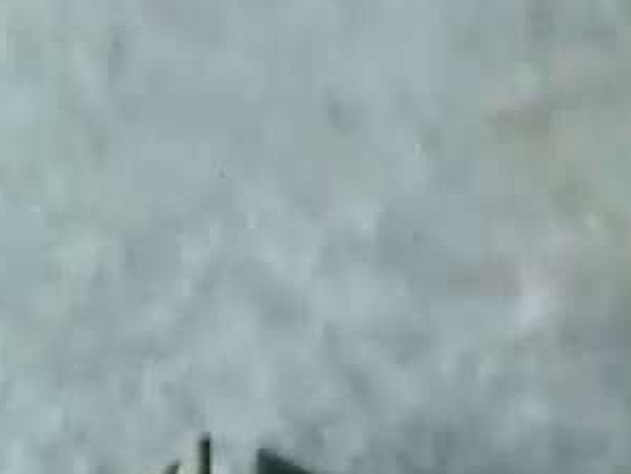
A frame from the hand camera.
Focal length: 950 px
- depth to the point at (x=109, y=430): 181 millimeters.
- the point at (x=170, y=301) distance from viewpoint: 194 millimeters.
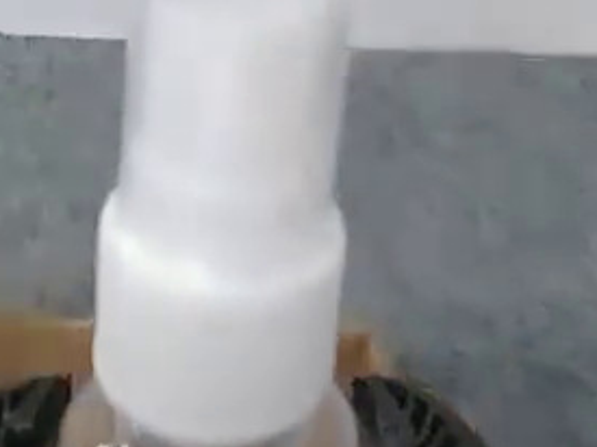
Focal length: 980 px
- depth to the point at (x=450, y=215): 432 millimeters.
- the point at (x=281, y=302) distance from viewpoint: 100 millimeters.
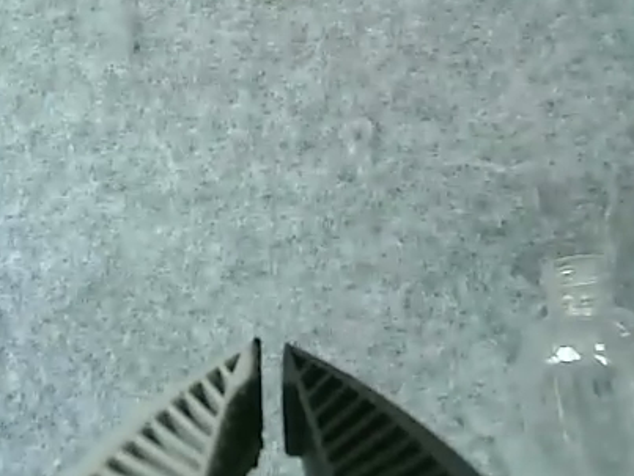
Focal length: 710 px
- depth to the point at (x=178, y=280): 252 millimeters.
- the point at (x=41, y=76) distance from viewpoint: 282 millimeters.
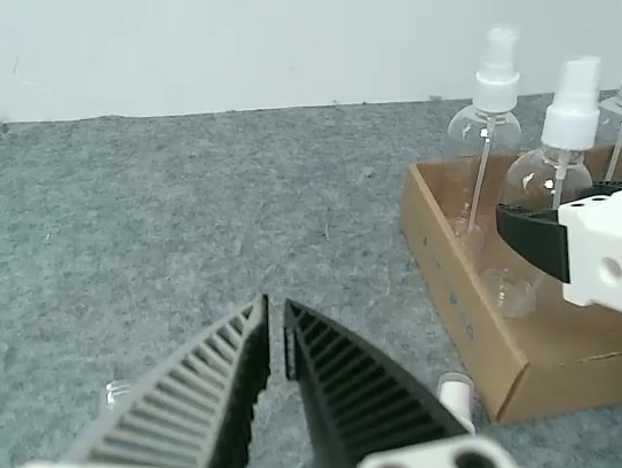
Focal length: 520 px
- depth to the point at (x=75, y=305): 300 millimeters.
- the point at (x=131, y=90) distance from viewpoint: 444 millimeters.
